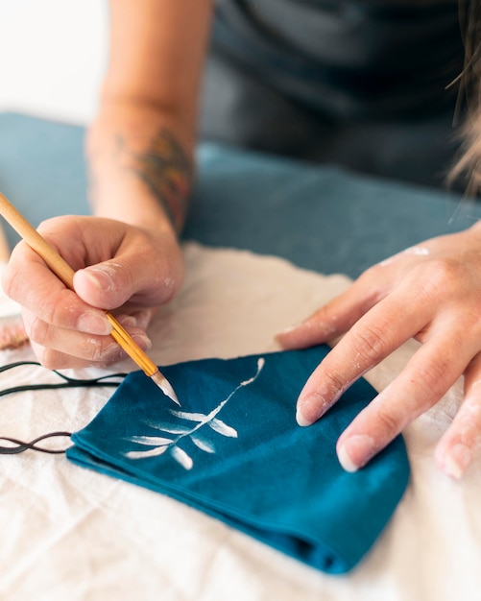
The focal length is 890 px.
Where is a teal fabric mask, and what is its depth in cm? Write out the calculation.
Position in the image: (252, 455)
Opposite edges: (105, 406), (396, 504)
Size in the image = sqrt((396 - 105)^2 + (504 - 406)^2) = 307 px
Real size: about 12.5 cm
Depth = focal length * real size / size in the image = 890 * 12.5 / 307 = 36.2 cm
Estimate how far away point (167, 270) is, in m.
0.424
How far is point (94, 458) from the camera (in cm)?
36.4
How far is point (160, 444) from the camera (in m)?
0.367
